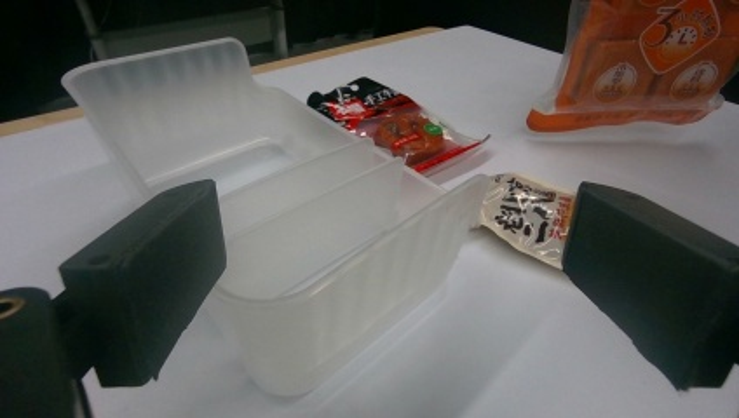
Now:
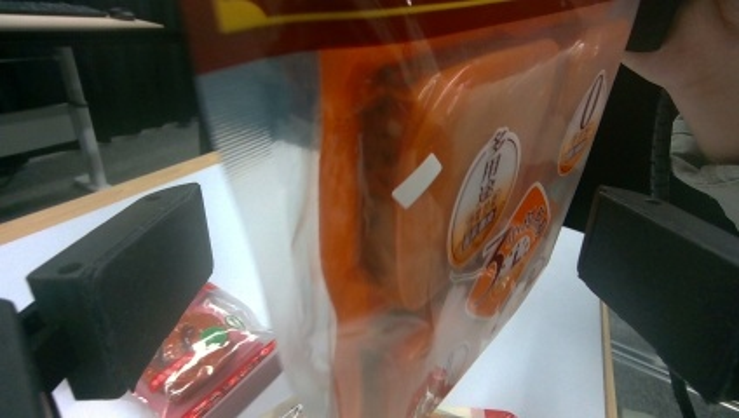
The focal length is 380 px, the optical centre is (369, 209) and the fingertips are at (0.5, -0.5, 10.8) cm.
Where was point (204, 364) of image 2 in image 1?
[429, 142]
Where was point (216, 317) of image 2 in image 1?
[430, 121]
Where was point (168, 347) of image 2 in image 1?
[403, 128]
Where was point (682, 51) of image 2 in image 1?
out of view
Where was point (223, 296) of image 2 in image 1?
[429, 113]
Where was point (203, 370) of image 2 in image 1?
[428, 145]
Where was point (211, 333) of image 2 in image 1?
[431, 127]
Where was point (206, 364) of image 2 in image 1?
[430, 143]
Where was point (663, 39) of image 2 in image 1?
out of view
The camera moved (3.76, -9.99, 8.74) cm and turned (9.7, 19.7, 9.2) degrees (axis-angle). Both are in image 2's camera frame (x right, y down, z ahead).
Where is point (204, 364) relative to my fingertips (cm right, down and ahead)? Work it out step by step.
Same point in image 1: (429, 142)
Lens distortion: small
Corrected for the turn = (429, 142) rotated by (-9.7, -19.7, -9.2) degrees = (291, 209)
Disparity in y = 209 − 364 = -155 px
Pixels from centre = 209 − 209 = 0 px
Depth = (focal length × move down − pixels from centre × move ahead) / disparity = (380 × (-9.99) − 0 × 8.74) / (-155) = (-3796.2 − 0) / (-155) = -3796.2 / (-155) = 24.5 cm
Right of the camera = (x − centre x) × depth / focal length = (204 − 369) × 24.5 / 380 = -10.6 cm
Down from the camera = (y − centre y) × depth / focal length = (364 − 209) × 24.5 / 380 = 10.0 cm
Offset = (right, down, depth) − fingertips = (-10.6, 10.0, 24.5) − (0.5, -0.5, 10.8) = (-11.1, 10.5, 13.7) cm
If I closed now, would that point be between the fingertips? no
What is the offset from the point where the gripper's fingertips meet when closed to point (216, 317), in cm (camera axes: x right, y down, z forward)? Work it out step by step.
Same point in image 1: (430, 121)
Lens distortion: small
Corrected for the turn = (430, 121) rotated by (-9.7, -19.7, -9.2) degrees = (289, 189)
Disparity in y = 189 − 317 = -128 px
Pixels from centre = 189 − 209 = -20 px
Depth = (focal length × move down − pixels from centre × move ahead) / disparity = (380 × (-9.99) − (-20) × 8.74) / (-128) = (-3796.2 − (-174.8)) / (-128) = -3621.4 / (-128) = 28.3 cm
Right of the camera ≈ -11.5 cm
Down from the camera ≈ 8.2 cm
Offset = (right, down, depth) − fingertips = (-11.5, 8.2, 28.3) − (0.5, -0.5, 10.8) = (-12.0, 8.7, 17.5) cm
If I closed now, would that point be between the fingertips? no
